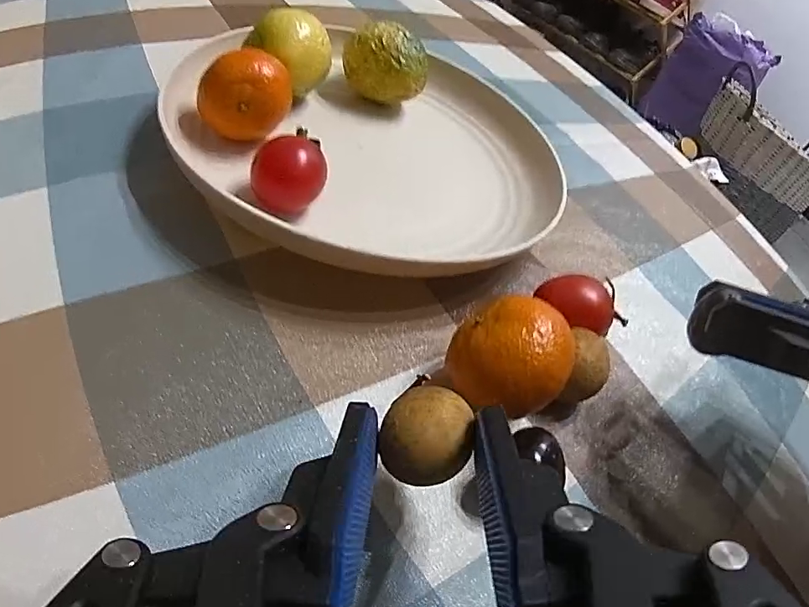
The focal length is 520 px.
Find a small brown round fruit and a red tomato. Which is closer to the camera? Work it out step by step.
Small brown round fruit: at (427, 435), depth: about 12.2 cm
Red tomato: at (287, 167), depth: about 18.2 cm
Comparison: 12.2 < 18.2
Closer to the camera: small brown round fruit
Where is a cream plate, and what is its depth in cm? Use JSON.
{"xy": [445, 182], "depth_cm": 25.4}
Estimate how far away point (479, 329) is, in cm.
15.1
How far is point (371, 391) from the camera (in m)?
0.165
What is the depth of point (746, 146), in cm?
97.1
